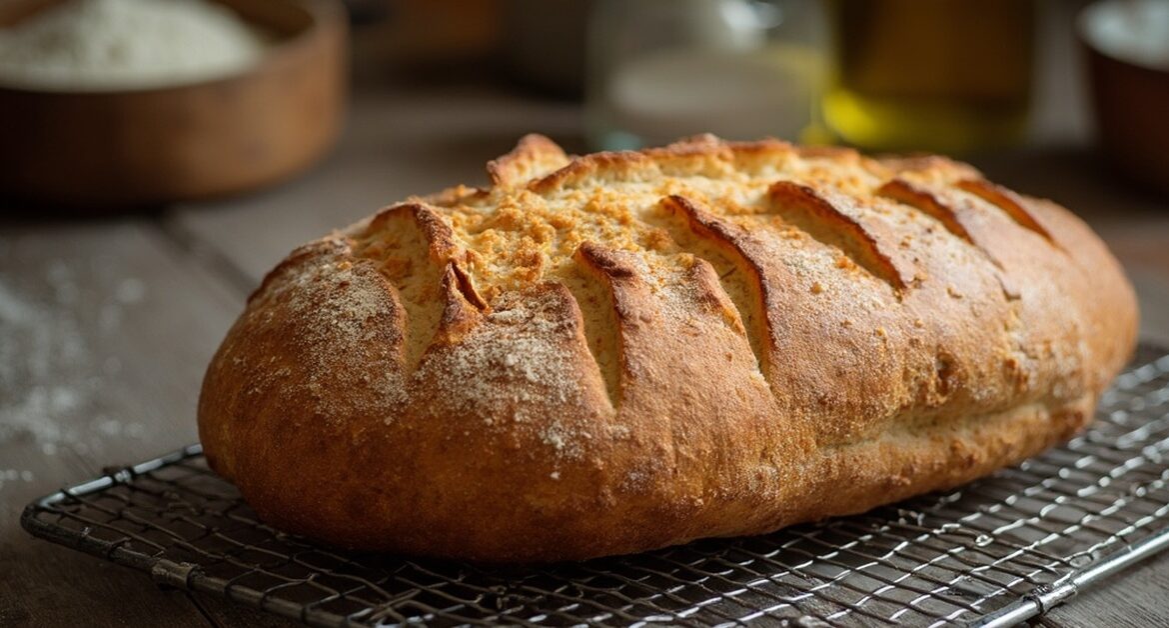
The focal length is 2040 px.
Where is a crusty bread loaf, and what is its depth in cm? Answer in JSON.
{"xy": [661, 353], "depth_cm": 56.4}
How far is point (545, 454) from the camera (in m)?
0.548
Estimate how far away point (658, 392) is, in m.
0.559
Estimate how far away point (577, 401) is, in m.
0.553
